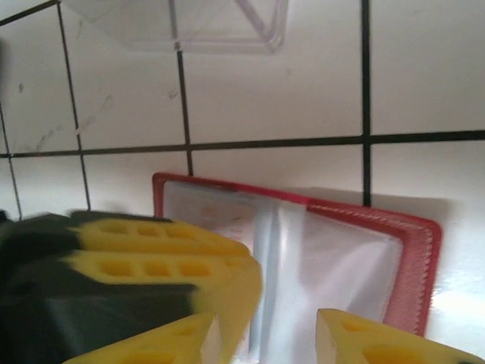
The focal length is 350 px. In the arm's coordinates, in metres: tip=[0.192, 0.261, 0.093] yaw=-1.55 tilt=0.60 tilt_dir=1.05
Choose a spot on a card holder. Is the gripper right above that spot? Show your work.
Card holder: pixel (410, 258)
Spot straight below the gripper: (352, 248)
Error right in the picture ~ 0.025 m
Error up in the picture ~ -0.002 m
Picture right, in the arm's axes = (cos(yaw), sin(yaw)) = (cos(-1.55), sin(-1.55)) = (0.021, -1.000)
Picture up, in the arm's axes = (-sin(yaw), cos(yaw)) = (1.000, 0.021)
Move = error right * picture right + error up * picture up = 0.025 * (0.021, -1.000) + (-0.002) * (1.000, 0.021) = (-0.001, -0.025) m
Target = tip + move = (0.192, 0.261) + (-0.001, -0.025) = (0.191, 0.236) m
Length of the move = sqrt((-0.001)**2 + (-0.025)**2) = 0.025 m
Lined up (within 0.02 m)? 0.025 >= 0.02, so no
